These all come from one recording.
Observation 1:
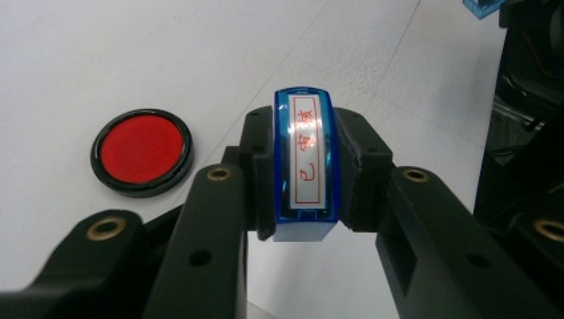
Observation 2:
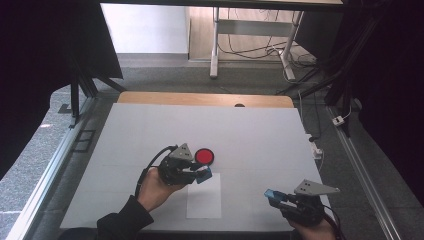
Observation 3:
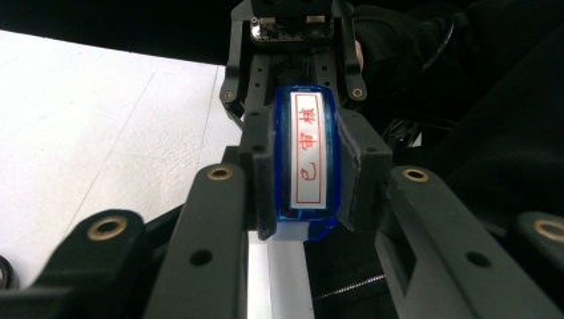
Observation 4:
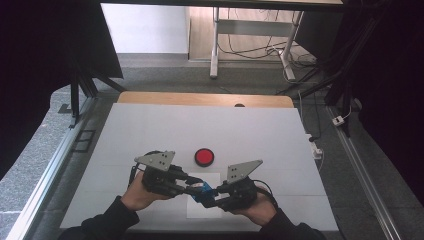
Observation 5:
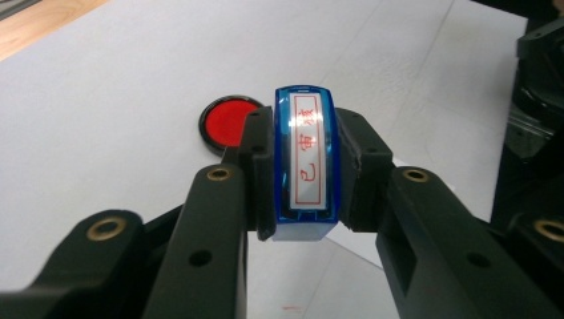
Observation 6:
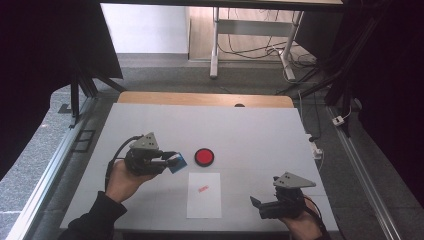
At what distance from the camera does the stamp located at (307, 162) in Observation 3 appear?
3.9 inches
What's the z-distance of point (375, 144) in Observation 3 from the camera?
3.5 inches
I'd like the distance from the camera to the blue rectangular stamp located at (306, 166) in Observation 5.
3.9 inches
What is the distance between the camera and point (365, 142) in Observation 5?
3.6 inches
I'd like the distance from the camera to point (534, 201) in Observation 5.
11.4 inches
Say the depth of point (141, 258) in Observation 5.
2.5 inches
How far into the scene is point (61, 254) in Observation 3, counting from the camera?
2.1 inches
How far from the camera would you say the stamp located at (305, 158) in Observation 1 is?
3.9 inches
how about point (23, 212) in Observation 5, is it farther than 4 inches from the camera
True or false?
True
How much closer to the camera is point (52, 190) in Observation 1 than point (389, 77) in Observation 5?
5.6 inches
